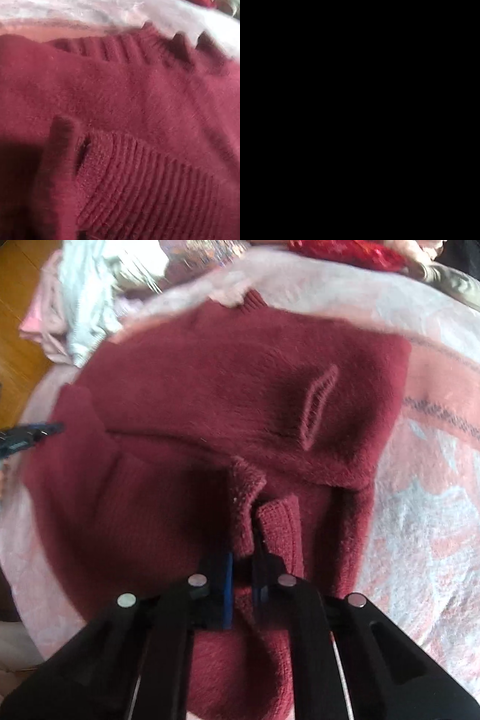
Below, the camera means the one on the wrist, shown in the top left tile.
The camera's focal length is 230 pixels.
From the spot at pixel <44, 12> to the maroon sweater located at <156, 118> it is 252 mm.
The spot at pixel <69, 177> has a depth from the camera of 106 mm.
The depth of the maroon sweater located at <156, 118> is 183 mm.
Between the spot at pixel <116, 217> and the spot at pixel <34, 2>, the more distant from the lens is the spot at pixel <34, 2>.
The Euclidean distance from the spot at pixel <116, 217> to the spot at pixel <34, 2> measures 361 mm.
